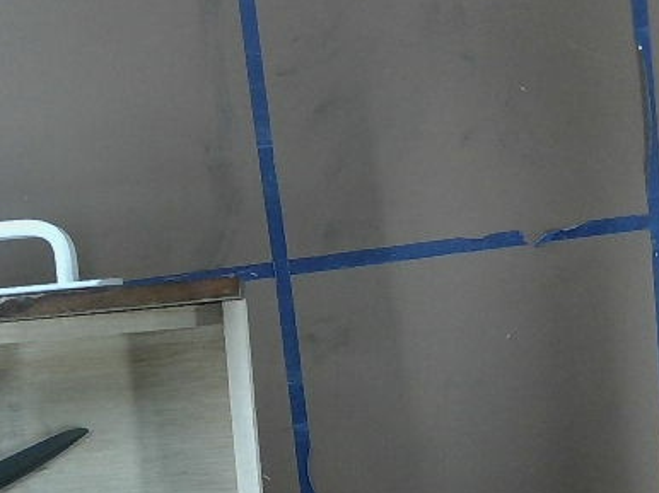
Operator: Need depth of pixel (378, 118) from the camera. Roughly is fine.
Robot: Approx. 50 cm.
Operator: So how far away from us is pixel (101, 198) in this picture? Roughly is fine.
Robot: Approx. 49 cm.
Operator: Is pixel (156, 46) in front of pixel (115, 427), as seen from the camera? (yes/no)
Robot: No.
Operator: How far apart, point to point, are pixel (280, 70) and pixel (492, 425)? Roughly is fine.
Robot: Approx. 27 cm.
